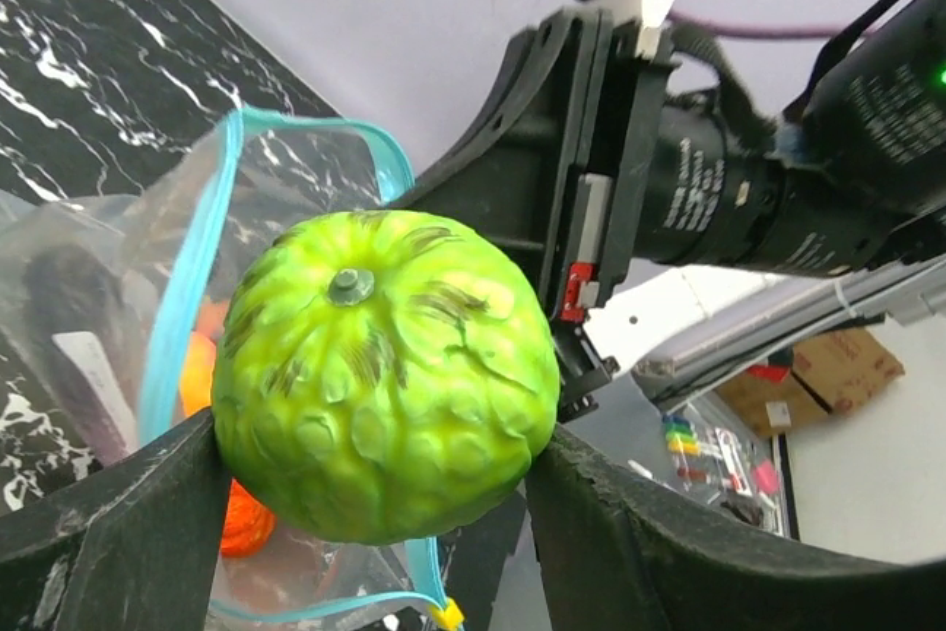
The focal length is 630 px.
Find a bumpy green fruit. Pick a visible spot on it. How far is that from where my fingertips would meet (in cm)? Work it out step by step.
Where the fingertips would meet: pixel (377, 427), depth ~ 14.9 cm
Bumpy green fruit: pixel (386, 377), depth ~ 10.4 cm
Ahead = object depth - fingertip depth = 10.4 - 14.9 = -4.5 cm
Right of the fingertips ~ 0.2 cm
Down from the fingertips ~ -1.4 cm
Total distance = sqrt(ahead**2 + right**2 + down**2) = sqrt((-4.5)**2 + 0.2**2 + (-1.4)**2) = 4.7 cm
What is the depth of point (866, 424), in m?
2.573
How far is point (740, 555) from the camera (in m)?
0.067
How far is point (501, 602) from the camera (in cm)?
52.7
